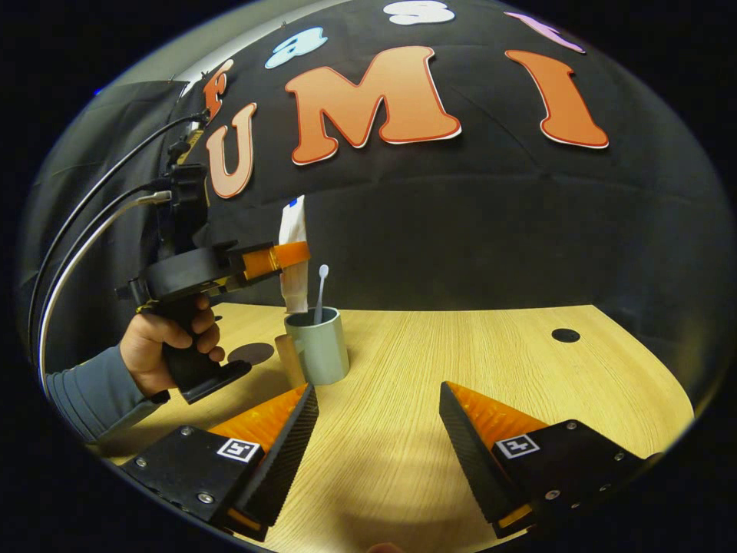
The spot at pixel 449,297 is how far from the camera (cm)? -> 49.7cm
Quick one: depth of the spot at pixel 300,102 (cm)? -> 40.7cm
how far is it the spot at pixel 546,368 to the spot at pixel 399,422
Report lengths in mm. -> 219mm
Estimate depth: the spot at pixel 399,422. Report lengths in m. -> 0.224m
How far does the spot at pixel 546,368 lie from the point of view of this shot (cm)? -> 25.3cm
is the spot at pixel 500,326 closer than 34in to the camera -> yes
